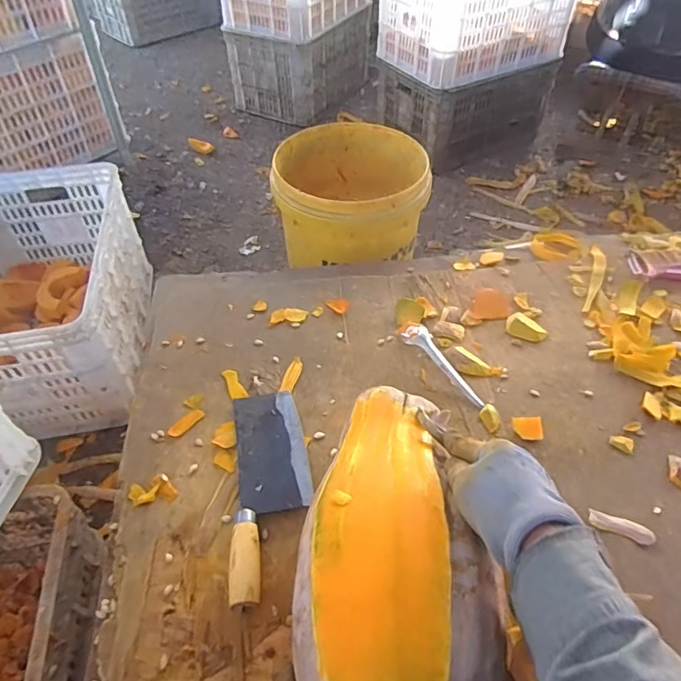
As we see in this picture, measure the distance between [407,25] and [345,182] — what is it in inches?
24.82

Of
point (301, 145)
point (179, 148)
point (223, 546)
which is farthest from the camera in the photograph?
point (179, 148)

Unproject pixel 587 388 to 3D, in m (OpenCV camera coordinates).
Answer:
(0.341, 0.067, 0.703)

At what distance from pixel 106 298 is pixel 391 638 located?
83.2 cm

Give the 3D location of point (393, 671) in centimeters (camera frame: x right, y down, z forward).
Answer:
(3.5, 22.0, 33.9)

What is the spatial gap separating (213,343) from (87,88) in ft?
3.32

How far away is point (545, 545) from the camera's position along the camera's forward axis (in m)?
0.35

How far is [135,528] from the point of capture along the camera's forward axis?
574 mm

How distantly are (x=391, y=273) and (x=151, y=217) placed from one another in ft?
3.59

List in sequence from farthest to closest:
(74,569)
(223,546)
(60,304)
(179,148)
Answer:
(179,148)
(60,304)
(74,569)
(223,546)

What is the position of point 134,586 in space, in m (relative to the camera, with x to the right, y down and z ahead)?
(-0.215, 0.257, 0.534)

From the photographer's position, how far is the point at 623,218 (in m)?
1.48

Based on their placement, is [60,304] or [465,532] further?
[60,304]

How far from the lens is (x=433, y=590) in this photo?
37.2 cm

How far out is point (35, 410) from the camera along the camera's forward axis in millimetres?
992

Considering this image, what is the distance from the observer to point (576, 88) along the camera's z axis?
74.63 inches

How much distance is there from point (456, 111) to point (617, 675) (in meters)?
1.55

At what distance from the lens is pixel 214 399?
27.17 inches

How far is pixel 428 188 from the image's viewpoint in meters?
0.97

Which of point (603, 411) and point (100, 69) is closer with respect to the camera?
point (603, 411)

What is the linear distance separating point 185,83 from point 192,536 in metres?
2.53

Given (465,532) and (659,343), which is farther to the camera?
(659,343)

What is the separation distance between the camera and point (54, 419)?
1.02 meters
